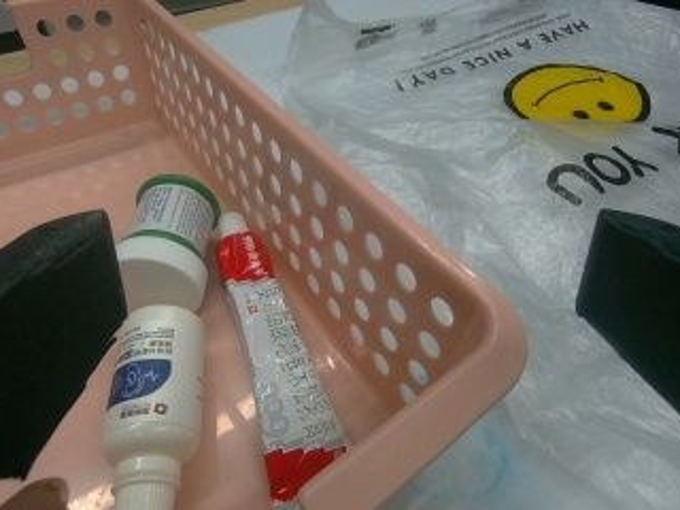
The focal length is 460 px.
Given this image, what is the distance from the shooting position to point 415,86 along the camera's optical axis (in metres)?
0.35

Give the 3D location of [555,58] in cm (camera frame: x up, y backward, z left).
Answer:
(16.7, -39.4, -18.3)

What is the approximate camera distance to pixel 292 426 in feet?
0.53

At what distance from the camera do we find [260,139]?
186mm

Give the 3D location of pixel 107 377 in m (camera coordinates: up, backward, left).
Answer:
(-0.049, -0.183, 0.094)

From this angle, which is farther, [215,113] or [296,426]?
[215,113]

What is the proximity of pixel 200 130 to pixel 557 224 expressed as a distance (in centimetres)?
19.9

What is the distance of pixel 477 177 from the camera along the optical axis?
28.1 centimetres

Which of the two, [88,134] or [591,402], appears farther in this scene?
[88,134]

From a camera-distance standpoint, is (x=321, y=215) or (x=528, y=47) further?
(x=528, y=47)

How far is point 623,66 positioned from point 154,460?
1.459 ft

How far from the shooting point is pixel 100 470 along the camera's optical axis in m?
0.16

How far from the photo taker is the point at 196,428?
15.1 centimetres

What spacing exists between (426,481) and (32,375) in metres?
0.14

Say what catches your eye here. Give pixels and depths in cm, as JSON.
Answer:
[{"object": "green-capped jar", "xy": [168, 232], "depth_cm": 18.6}, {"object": "red tube", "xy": [277, 377], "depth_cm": 17.2}, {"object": "white bottle", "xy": [156, 383], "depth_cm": 15.0}]

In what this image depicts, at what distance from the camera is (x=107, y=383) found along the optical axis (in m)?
0.18

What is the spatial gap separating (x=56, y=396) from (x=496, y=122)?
0.32 m

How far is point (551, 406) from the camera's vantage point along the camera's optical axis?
0.600 feet
